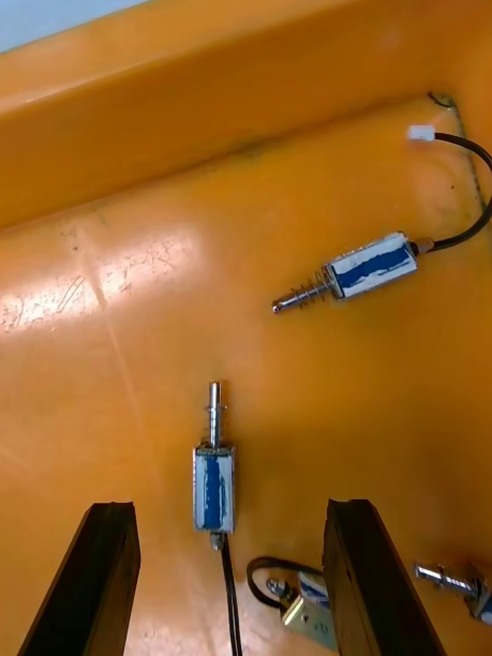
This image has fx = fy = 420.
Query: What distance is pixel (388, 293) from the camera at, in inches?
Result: 6.5 in
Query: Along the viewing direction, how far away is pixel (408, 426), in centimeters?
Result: 16.8 cm
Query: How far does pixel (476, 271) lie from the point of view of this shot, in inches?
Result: 6.4 in
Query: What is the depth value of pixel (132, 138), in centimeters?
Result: 13.4 cm
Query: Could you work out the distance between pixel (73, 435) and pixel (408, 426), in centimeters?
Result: 13.5 cm
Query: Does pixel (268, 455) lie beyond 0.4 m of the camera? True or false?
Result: False
